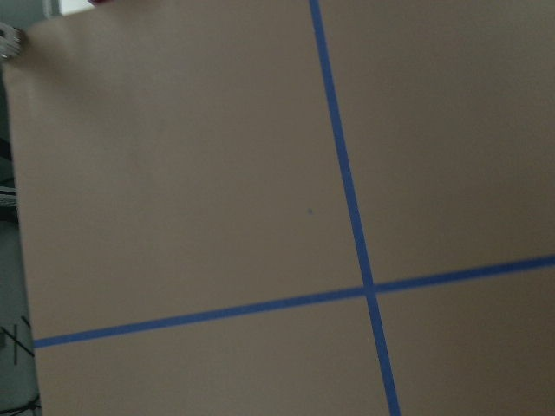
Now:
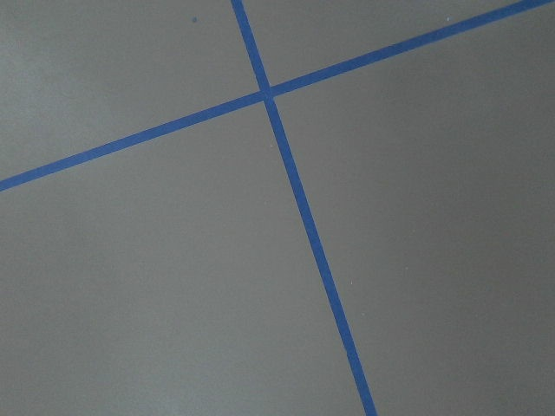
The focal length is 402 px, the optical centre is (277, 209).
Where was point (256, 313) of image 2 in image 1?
out of view
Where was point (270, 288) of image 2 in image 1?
out of view
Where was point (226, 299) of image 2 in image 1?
out of view
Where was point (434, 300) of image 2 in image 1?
out of view
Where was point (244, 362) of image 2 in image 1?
out of view
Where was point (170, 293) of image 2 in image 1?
out of view
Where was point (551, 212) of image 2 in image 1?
out of view
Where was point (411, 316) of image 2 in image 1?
out of view
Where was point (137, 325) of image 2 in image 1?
out of view
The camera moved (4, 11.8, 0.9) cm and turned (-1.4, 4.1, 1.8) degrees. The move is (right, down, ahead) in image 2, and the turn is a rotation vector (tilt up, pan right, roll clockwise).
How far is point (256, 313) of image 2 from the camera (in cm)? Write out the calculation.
In image 1: out of view, so can't triangulate
Depth by eye ≈ 38.9 cm
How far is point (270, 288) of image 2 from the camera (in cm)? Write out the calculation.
In image 1: out of view, so can't triangulate
Depth by eye ≈ 38.8 cm
